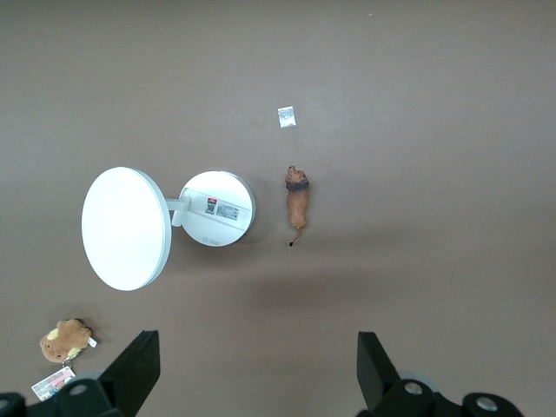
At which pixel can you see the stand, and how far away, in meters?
[218, 208], 0.522 meters

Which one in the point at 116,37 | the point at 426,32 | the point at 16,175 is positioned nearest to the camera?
the point at 426,32

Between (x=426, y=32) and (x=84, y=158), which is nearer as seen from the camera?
(x=426, y=32)

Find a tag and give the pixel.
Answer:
(54,383)

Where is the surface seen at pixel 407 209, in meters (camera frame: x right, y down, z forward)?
(0.200, -0.004, 0.529)

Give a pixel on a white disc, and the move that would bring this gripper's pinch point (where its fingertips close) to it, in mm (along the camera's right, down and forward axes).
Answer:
(126,228), offset (-136, -46, 154)

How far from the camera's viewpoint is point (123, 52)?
0.529 metres

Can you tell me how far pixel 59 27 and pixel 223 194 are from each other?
1.235 ft

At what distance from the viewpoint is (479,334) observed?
546mm

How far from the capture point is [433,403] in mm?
98

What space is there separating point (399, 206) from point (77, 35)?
1.896 feet

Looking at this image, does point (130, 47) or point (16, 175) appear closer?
point (130, 47)

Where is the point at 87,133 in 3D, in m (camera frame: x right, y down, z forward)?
(-0.319, -0.130, 0.552)

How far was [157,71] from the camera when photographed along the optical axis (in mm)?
529

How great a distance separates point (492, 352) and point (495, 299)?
91 mm

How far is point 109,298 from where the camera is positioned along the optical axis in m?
0.589

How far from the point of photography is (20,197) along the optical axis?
57.6cm

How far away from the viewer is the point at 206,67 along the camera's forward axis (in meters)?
0.523

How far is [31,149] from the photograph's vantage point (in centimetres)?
56.3

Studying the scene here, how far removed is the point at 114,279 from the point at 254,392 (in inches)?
15.10
